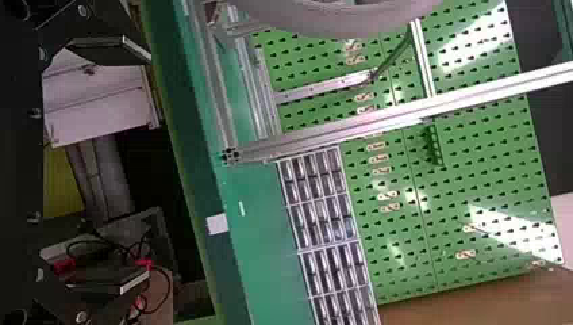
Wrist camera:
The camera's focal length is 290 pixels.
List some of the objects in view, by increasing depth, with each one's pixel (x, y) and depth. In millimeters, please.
aluminum profile frame: [397, 117], 331 mm
green perforated pegboard: [461, 198], 1153 mm

